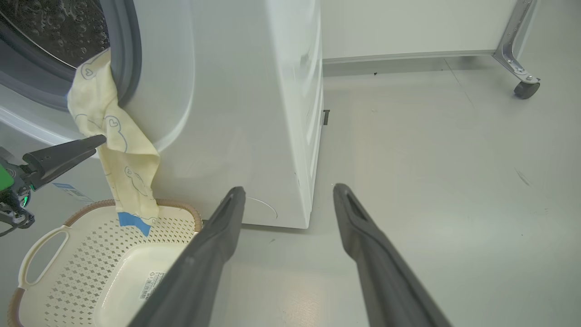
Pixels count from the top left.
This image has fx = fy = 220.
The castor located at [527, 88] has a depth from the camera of 61.6 centimeters.
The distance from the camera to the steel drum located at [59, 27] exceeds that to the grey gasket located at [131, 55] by 18.9 centimeters.
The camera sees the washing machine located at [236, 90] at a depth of 22.4 centimeters.
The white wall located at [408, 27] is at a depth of 67.3 centimeters.
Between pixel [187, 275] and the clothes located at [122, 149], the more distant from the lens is the clothes located at [122, 149].
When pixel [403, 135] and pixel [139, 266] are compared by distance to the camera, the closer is pixel [139, 266].
